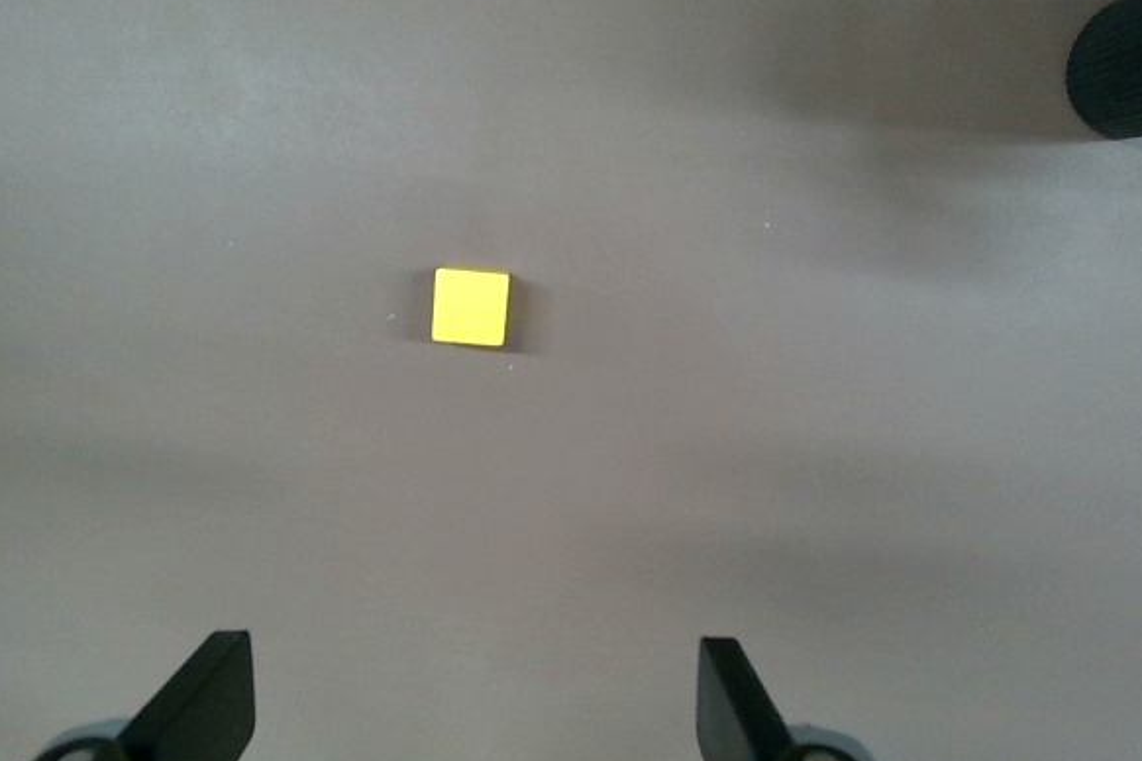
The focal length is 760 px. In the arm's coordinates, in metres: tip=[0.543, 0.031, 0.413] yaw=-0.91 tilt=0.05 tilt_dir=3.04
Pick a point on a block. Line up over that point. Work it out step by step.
Block: pixel (469, 299)
Going straight down, the gripper lands at: (532, 374)
Gap right in the image ≈ -0.041 m
Gap up in the image ≈ 0.060 m
Image right, in the arm's axes = (cos(yaw), sin(yaw)) = (cos(-0.91), sin(-0.91)) = (0.614, -0.790)
Image up, in the arm's axes = (-sin(yaw), cos(yaw)) = (0.790, 0.614)
Move = gap right × image right + gap up × image up = -0.041 × (0.614, -0.790) + 0.060 × (0.790, 0.614) = (0.022, 0.069) m
Target = tip + move = (0.543, 0.031) + (0.022, 0.069) = (0.565, 0.100) m
Length of the move = √(0.022² + 0.069²) = 0.072 m
Lined up to begin with (within 0.02 m)? 0.072 ≥ 0.02, so no
